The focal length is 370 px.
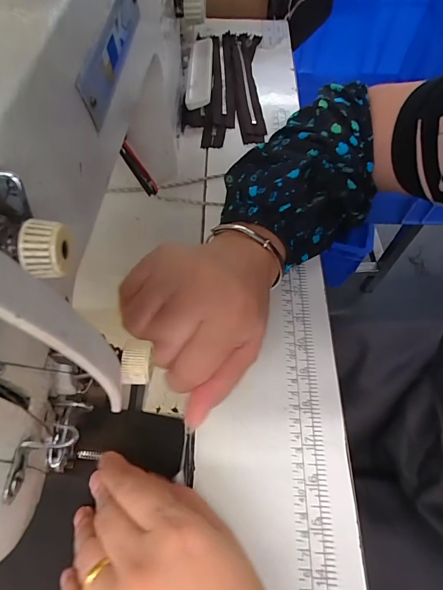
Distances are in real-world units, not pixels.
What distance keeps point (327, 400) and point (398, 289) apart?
94.5cm

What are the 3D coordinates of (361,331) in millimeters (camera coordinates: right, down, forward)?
(192, 50, 511)

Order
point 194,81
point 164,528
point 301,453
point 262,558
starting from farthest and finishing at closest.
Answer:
point 194,81 > point 301,453 > point 262,558 > point 164,528

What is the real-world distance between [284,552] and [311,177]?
26.9 centimetres

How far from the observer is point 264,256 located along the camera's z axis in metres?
0.260

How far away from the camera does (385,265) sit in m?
1.053

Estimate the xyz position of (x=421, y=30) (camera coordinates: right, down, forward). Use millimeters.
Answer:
(463, -614, 849)

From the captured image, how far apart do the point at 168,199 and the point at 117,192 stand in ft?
0.180

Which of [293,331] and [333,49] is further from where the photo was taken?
[333,49]

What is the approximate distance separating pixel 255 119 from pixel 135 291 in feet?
1.006

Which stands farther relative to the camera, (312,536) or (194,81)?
(194,81)

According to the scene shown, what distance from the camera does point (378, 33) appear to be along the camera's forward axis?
881 millimetres

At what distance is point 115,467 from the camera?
21.8 centimetres

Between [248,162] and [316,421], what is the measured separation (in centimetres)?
21.7

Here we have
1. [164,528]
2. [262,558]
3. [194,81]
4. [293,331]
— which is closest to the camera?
[164,528]

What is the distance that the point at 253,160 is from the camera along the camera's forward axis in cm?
31.0

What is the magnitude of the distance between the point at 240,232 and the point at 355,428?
0.287 meters

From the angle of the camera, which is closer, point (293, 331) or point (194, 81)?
point (293, 331)

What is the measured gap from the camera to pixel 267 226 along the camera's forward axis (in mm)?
266

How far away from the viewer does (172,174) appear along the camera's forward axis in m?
0.379

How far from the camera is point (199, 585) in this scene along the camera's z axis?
17.1 cm

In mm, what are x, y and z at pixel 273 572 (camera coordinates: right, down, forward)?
(32, 174, 237)

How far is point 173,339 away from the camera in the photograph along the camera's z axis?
7.78 inches
